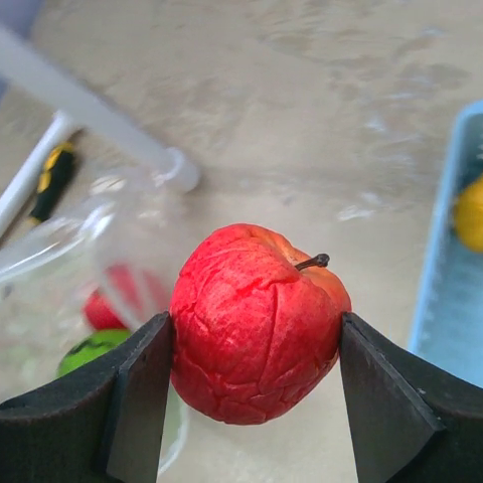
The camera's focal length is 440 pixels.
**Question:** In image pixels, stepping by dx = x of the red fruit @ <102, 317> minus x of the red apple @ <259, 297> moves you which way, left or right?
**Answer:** left

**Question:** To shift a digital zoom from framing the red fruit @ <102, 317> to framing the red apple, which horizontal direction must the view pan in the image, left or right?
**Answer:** right

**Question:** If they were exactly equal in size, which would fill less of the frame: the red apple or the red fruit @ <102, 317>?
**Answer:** the red fruit

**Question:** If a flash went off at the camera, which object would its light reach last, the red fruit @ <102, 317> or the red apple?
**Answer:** the red fruit

